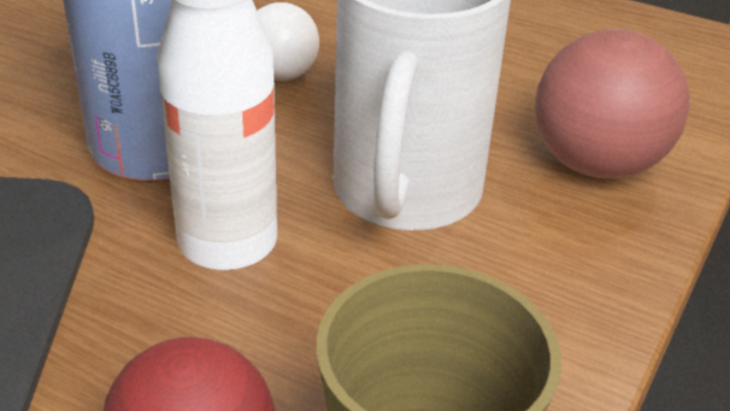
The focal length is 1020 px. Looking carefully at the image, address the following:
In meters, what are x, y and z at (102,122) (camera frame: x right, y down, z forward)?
(-0.116, -0.037, 0.448)

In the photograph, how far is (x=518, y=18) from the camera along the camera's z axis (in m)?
0.597

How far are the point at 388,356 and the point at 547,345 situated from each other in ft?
0.189

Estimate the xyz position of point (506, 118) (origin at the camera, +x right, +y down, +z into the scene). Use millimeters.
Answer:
(71, -43, 518)

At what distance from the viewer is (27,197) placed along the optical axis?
0.442 meters

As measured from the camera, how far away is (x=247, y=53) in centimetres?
37.0

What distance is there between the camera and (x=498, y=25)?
1.322ft

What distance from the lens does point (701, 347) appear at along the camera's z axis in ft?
5.192

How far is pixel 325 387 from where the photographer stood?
0.286m

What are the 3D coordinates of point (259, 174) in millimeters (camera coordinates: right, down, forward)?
(-42, -12, 403)

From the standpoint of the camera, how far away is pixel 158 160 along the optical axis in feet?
1.498

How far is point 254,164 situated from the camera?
39.8cm

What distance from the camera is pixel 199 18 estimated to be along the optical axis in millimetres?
359
